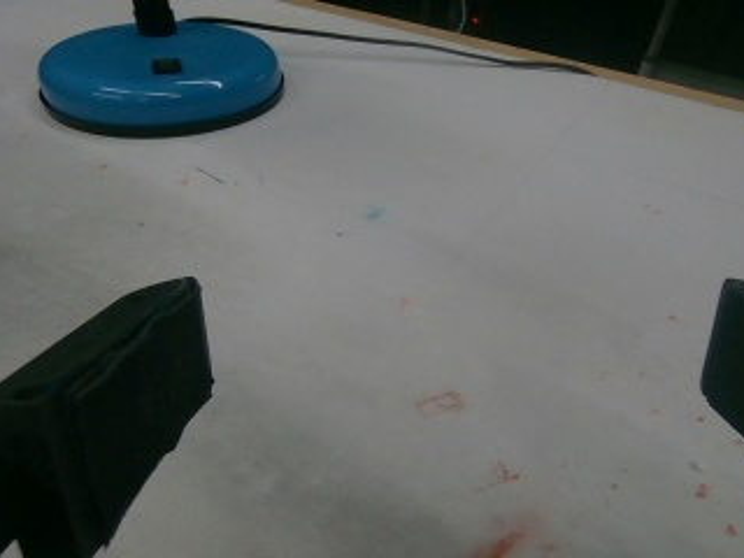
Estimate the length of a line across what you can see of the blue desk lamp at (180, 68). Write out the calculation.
Actual span ≈ 12.9 cm
Edges: (40, 68), (277, 68)
Span in the image = 277 - 40 = 237 px
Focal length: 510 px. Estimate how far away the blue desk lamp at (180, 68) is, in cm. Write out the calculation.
Distance = focal length · actual span / span in the image = 510 · 12.9 / 237 = 27.8 cm
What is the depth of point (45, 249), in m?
0.19
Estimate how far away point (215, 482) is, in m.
0.13
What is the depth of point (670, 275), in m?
0.21
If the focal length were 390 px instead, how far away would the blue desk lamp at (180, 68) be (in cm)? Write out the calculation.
Distance = focal length · actual span / span in the image = 390 · 12.9 / 237 = 21.2 cm
